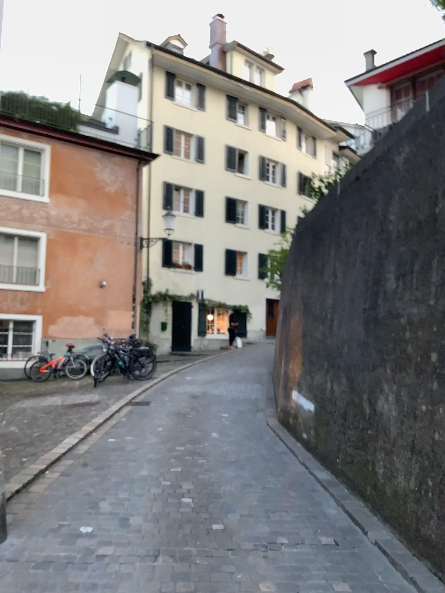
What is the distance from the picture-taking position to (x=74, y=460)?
470cm

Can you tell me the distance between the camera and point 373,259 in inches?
163

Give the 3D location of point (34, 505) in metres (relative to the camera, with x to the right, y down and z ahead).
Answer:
(-1.34, 1.54, 3.58)

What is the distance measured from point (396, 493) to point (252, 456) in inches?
75.6

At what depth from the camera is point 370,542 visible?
3176 mm

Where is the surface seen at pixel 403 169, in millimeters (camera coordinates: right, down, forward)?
(1364, -908, 3744)

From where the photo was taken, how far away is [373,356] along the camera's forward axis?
394 centimetres

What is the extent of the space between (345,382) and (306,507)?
1173mm

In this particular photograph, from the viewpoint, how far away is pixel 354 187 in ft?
15.7

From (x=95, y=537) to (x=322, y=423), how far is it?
8.30ft

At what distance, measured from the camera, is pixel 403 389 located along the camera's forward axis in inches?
134

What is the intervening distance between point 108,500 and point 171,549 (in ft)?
2.96

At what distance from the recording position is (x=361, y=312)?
4246mm

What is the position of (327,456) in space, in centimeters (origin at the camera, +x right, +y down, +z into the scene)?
(98, 154, 462)

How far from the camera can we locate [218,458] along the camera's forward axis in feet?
15.9

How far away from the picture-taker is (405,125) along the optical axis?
377 cm
